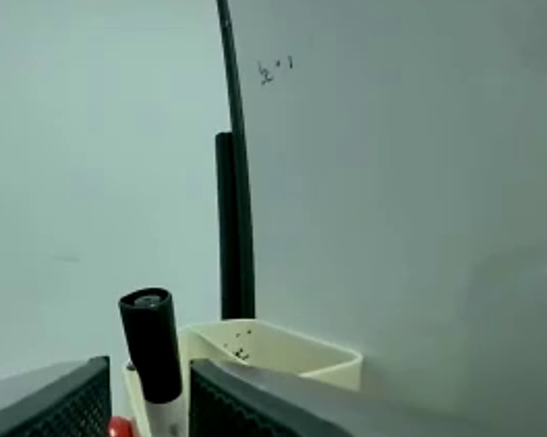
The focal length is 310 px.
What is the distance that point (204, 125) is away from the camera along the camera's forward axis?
5.068 feet

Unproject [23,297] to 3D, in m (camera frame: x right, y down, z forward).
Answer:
(-0.927, 0.336, 0.933)

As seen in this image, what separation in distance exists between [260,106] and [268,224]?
0.098 metres

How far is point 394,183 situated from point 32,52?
5.360 ft

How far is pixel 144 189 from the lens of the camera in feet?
4.270

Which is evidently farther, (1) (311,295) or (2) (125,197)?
(2) (125,197)

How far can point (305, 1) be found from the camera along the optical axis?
0.203 metres

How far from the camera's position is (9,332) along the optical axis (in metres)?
0.881

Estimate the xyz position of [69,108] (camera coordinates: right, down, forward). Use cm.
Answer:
(-87.1, -50.1, 113.2)

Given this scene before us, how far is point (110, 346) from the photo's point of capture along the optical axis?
44.42 inches

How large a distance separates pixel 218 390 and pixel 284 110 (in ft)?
0.640

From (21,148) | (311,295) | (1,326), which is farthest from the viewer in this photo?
(21,148)

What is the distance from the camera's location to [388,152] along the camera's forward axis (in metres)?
0.162

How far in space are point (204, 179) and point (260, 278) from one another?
51.16 inches

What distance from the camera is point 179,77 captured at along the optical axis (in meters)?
1.506

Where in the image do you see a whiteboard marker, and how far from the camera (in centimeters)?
[152, 402], 10.5 centimeters

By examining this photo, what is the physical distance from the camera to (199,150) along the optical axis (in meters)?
1.507

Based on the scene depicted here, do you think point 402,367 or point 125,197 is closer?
point 402,367
